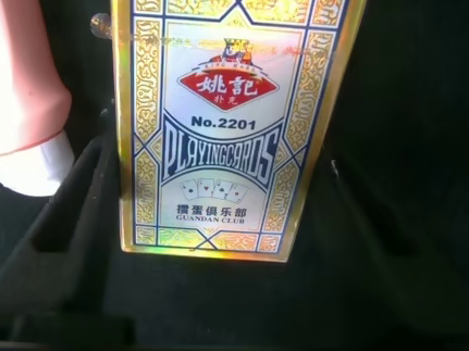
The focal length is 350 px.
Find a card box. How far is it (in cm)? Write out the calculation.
Location: (227, 112)
Opposite edges: (117, 101), (330, 114)
Size in pixels = √((330 − 117)² + (114 − 101)²) = 213 px
True size ≈ 6.0 cm
Distance from the camera = focal length × true size / size in pixels = 350 × 6.0 / 213 = 9.9 cm
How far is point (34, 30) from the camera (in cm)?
11.0
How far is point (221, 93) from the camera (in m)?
0.097
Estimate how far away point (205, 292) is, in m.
0.161
